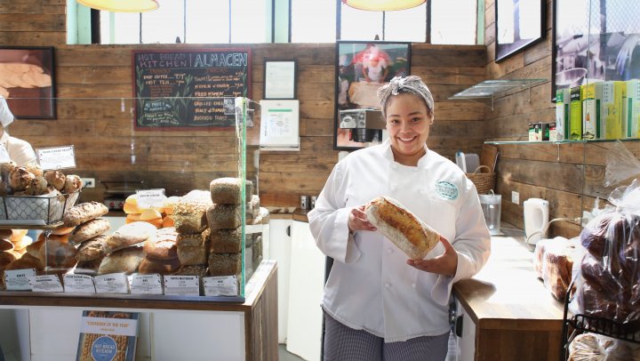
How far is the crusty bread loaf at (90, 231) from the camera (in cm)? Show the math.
Edge pixels: (69, 239), (110, 223)
True size ~ 13.7 cm
Apparent size = sqrt((110 - 69)**2 + (239 - 223)**2) = 44 px
Focal length ~ 480 px
Depth = focal length * true size / apparent size = 480 * 13.7 / 44 = 149.5 cm
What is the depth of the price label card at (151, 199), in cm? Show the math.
Edge pixels: (136, 200), (166, 197)
True size ~ 9.6 cm
Apparent size = sqrt((166 - 136)**2 + (200 - 197)**2) = 30 px
Depth = focal length * true size / apparent size = 480 * 9.6 / 30 = 153.6 cm
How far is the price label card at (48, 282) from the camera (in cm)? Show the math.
Edge pixels: (30, 283), (61, 283)
True size ~ 9.7 cm
Apparent size = 61 - 30 = 31 px
Depth = focal length * true size / apparent size = 480 * 9.7 / 31 = 150.2 cm
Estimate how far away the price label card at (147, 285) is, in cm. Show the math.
Edge pixels: (128, 283), (162, 284)
True size ~ 10.1 cm
Apparent size = sqrt((162 - 128)**2 + (284 - 283)**2) = 34 px
Depth = focal length * true size / apparent size = 480 * 10.1 / 34 = 142.6 cm
